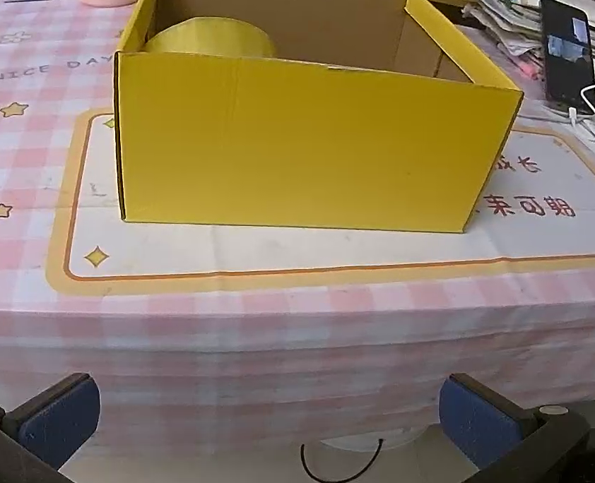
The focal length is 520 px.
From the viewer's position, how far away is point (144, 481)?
2.991 feet

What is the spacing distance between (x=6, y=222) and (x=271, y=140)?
0.185 meters

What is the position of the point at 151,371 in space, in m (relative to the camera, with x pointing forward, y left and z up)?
(0.312, 0.090, -0.080)

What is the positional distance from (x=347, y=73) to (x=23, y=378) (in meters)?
0.271

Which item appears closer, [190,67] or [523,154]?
[190,67]

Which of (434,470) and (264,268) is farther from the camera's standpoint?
(434,470)

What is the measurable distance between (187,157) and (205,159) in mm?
11

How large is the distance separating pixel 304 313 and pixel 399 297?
64mm

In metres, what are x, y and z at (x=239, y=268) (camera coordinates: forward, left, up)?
(0.323, 0.036, -0.017)

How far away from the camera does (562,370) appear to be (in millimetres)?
419

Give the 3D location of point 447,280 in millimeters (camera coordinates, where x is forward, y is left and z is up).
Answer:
(347, -101, -26)

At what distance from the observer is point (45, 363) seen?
29.3 cm

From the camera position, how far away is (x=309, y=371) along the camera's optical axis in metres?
0.338

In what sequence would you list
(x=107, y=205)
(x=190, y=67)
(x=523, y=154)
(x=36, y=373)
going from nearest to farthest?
(x=190, y=67) → (x=36, y=373) → (x=107, y=205) → (x=523, y=154)

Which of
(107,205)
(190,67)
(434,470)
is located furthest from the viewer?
(434,470)

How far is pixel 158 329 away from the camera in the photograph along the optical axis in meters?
0.292

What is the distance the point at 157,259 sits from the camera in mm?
316

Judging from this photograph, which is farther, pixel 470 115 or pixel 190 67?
pixel 470 115

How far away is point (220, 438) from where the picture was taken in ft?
1.235

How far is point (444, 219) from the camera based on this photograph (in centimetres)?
37.2

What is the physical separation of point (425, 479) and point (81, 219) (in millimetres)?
930

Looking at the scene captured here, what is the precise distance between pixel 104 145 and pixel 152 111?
13.5 cm

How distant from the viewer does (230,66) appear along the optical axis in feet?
0.881
